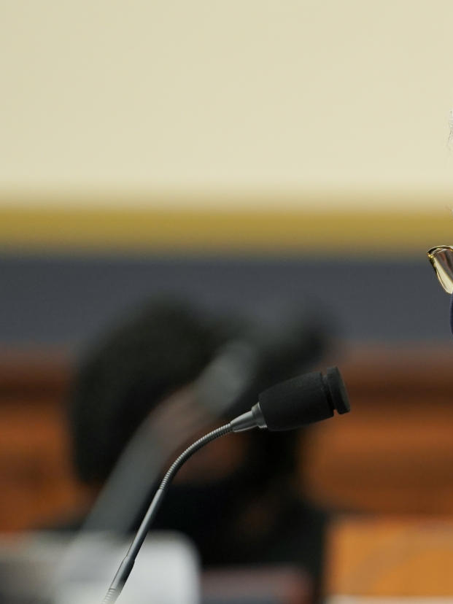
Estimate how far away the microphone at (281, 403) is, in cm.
409.4
